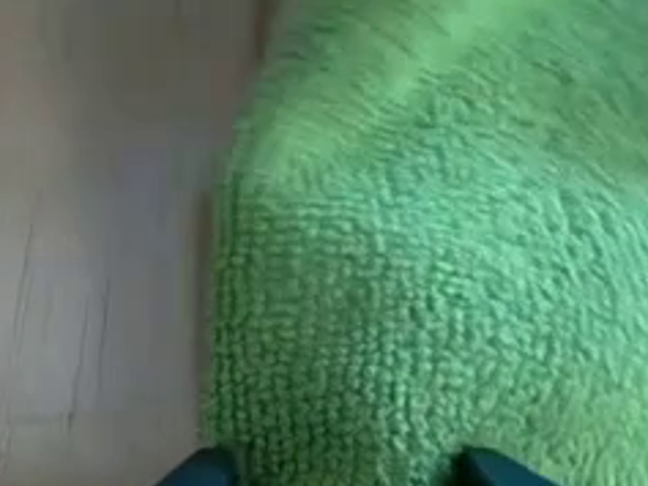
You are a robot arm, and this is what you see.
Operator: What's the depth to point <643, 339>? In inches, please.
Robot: 4.8
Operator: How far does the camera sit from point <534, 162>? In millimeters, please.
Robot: 130
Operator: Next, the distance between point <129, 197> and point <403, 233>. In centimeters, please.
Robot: 3.6
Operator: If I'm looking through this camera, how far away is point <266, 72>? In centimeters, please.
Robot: 12.4
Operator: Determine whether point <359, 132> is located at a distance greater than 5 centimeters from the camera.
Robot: Yes.
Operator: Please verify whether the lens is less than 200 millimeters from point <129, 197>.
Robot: Yes.
